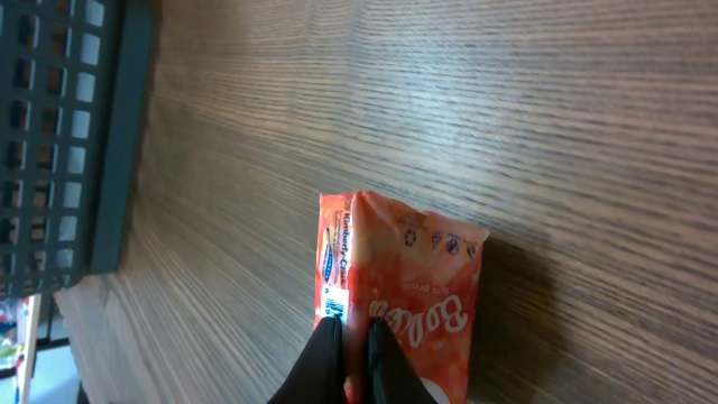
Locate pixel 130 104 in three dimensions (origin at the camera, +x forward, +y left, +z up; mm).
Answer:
(381, 237, 101)

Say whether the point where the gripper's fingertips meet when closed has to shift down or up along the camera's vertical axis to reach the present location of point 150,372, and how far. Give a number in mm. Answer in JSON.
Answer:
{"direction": "down", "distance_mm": 123}

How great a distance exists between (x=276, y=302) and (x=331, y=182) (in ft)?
0.261

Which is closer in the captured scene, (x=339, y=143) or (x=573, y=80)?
(x=573, y=80)

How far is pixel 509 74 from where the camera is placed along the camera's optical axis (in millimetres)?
126

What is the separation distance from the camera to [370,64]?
170mm

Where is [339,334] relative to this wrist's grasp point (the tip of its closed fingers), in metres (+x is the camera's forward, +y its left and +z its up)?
(-0.011, 0.004, 0.004)

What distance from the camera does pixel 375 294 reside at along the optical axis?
0.293 ft

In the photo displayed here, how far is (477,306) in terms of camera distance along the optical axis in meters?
0.129

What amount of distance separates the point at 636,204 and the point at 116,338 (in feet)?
1.606

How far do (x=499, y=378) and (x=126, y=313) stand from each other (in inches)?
15.77

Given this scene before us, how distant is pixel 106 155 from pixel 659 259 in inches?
17.56

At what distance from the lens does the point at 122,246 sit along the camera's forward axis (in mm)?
407

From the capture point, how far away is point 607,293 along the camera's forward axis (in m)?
0.104

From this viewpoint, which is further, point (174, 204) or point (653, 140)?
point (174, 204)

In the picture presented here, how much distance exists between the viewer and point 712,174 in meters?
0.091

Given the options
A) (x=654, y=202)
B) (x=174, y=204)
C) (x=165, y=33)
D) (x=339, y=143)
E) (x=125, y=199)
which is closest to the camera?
(x=654, y=202)

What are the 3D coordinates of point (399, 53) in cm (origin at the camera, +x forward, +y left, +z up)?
(15.9, -1.9, 6.5)

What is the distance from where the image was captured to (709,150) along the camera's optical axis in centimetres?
9.1

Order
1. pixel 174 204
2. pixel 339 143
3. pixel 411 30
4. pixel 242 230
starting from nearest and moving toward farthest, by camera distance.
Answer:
pixel 411 30
pixel 339 143
pixel 242 230
pixel 174 204

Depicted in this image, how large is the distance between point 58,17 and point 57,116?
0.087 metres

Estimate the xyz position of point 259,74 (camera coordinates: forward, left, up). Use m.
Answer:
(0.234, 0.062, 0.081)

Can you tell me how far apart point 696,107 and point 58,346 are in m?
2.452

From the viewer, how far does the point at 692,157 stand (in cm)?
9.3

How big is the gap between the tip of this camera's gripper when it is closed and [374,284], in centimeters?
1.6

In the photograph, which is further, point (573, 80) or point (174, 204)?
point (174, 204)

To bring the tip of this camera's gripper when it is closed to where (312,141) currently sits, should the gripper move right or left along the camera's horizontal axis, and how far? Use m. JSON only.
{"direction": "left", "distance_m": 0.023}
